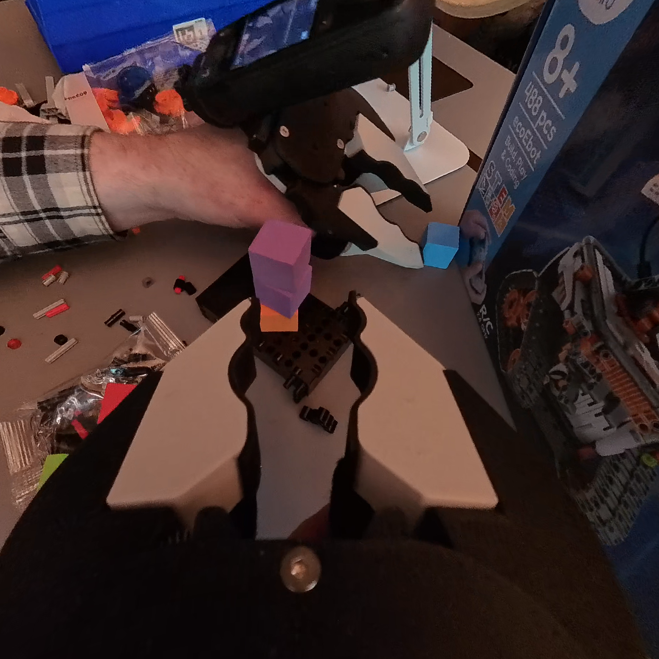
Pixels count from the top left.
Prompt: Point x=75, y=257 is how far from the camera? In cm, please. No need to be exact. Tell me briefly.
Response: I'd say 28 cm.

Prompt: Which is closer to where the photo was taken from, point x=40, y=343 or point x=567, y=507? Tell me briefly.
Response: That would be point x=567, y=507.

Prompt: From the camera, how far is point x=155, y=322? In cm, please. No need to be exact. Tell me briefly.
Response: Depth: 23 cm.

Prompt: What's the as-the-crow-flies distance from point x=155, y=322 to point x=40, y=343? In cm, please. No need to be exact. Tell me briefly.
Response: Somewhere around 9 cm.

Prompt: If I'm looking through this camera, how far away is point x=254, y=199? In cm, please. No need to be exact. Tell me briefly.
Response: Close to 21 cm.

